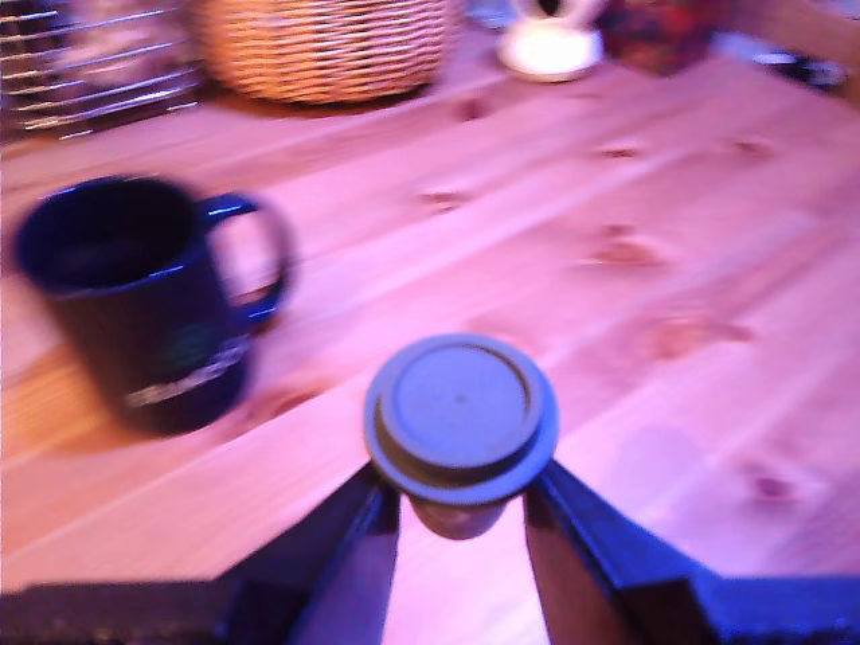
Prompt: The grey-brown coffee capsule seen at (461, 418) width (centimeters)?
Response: 3.4cm

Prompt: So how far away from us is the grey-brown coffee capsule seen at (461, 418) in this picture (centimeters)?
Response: 10.2cm

